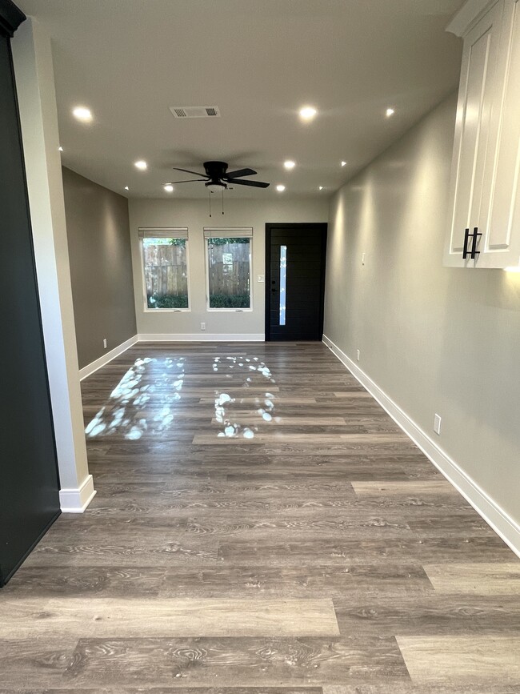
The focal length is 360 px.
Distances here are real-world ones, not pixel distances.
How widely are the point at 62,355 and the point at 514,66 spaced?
2473 millimetres

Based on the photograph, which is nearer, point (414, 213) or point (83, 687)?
point (83, 687)

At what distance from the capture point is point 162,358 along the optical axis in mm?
5789

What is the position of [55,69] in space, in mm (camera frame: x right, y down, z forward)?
(-1262, -1714, 2246)

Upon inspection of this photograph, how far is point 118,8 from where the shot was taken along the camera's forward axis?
1731mm

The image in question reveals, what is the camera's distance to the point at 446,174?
255 centimetres

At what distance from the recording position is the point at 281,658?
1327mm

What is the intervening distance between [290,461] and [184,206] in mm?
5337

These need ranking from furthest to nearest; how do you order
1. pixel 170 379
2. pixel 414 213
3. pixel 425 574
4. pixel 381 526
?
pixel 170 379, pixel 414 213, pixel 381 526, pixel 425 574

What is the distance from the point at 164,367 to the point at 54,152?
3640 millimetres

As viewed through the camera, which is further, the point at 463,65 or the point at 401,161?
the point at 401,161

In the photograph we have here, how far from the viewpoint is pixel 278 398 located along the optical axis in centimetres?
402

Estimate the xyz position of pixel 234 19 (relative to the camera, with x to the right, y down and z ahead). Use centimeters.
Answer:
(-13, -161, 179)

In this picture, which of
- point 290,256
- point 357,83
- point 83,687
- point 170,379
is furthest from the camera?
point 290,256

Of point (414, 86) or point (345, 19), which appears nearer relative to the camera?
point (345, 19)

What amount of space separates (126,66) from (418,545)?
318 centimetres

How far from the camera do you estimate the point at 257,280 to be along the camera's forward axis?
6785mm

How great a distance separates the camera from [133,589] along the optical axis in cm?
162

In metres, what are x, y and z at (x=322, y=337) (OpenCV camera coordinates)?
(1.20, -0.19, 7.04)

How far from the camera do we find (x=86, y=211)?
4871 millimetres

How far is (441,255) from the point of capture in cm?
266

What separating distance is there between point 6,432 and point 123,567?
836mm

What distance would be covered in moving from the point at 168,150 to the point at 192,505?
3.37 m
